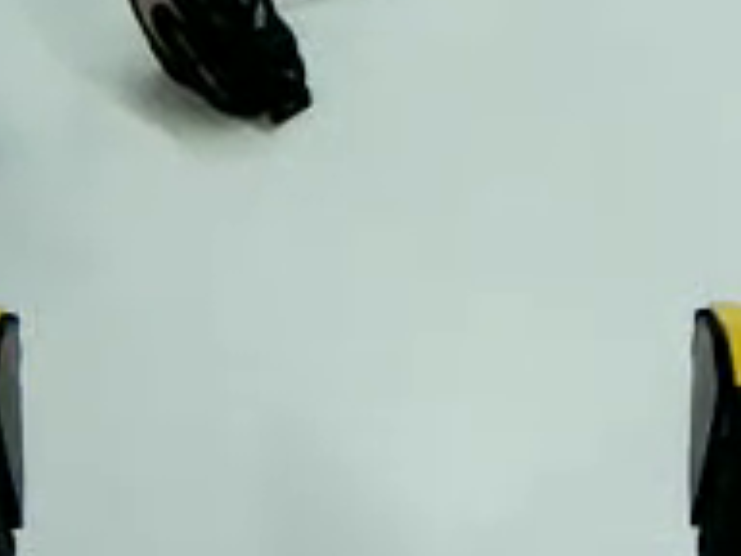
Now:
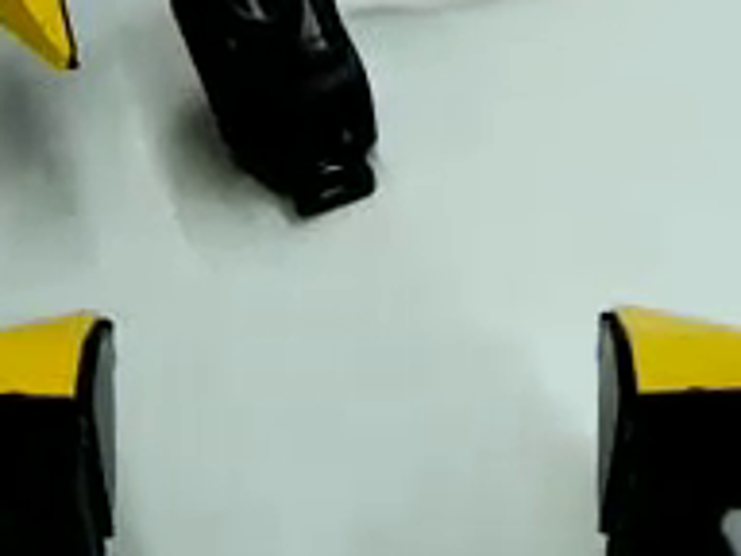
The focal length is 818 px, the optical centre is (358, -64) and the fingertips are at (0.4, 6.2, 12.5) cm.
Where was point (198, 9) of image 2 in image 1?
[196, 14]
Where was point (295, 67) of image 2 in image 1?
[259, 44]
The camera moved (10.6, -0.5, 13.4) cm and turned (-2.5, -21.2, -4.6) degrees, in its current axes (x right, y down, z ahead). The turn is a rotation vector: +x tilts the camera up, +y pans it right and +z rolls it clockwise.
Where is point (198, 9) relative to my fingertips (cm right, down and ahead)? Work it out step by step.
Same point in image 1: (196, 14)
Lens distortion: small
Without the rotation = (196, 14) rotated by (2.5, 21.2, 4.6) degrees = (498, -23)
Parallax in x = 498 - 198 = 300 px
Pixels from centre = 498 - 358 = 140 px
Depth = (focal length * move right - pixels from centre * move ahead) / parallax = (818 * 10.6 - 140 * 13.4) / 300 = (8670.8 - 1876) / 300 = 6794.8 / 300 = 22.6 cm
Right of the camera = (x - centre x) * depth / focal length = (198 - 358) * 22.6 / 818 = -4.4 cm
Down from the camera = (y - centre y) * depth / focal length = (9 - (-64)) * 22.6 / 818 = 2.0 cm
From the fingertips = (right, down, depth) - fingertips = (-4.4, 2.0, 22.6) - (0.4, 6.2, 12.5) = (-4.8, -4.2, 10.1) cm
If I closed now, would that point be between the fingertips? no
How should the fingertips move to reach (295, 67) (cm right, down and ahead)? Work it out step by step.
Same point in image 1: (259, 44)
Lens distortion: small
Without the rotation = (259, 44) rotated by (2.5, 21.2, 4.6) degrees = (559, 14)
Parallax in x = 559 - 295 = 264 px
Pixels from centre = 559 - 358 = 201 px
Depth = (focal length * move right - pixels from centre * move ahead) / parallax = (818 * 10.6 - 201 * 13.4) / 264 = (8670.8 - 2693.4) / 264 = 5977.4 / 264 = 22.6 cm
Right of the camera = (x - centre x) * depth / focal length = (295 - 358) * 22.6 / 818 = -1.7 cm
Down from the camera = (y - centre y) * depth / focal length = (67 - (-64)) * 22.6 / 818 = 3.6 cm
From the fingertips = (right, down, depth) - fingertips = (-1.7, 3.6, 22.6) - (0.4, 6.2, 12.5) = (-2.1, -2.6, 10.1) cm
If I closed now, would that point be between the fingertips? no
